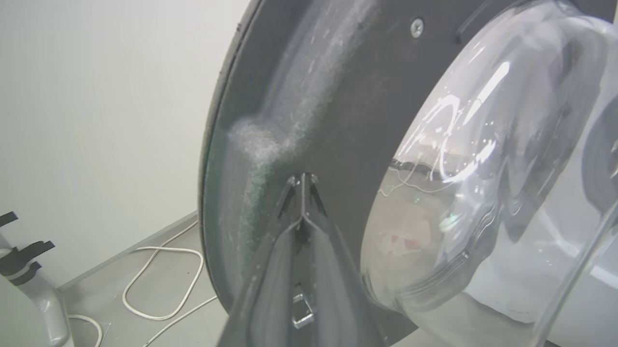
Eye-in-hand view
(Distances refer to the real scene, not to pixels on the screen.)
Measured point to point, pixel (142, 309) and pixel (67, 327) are 0.17 m apart.
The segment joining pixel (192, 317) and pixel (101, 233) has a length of 0.38 m.
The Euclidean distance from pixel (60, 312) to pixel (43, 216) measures 0.25 m.
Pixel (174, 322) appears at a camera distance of 0.65 m.
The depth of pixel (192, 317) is 0.66 m.
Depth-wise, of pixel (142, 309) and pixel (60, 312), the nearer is pixel (60, 312).
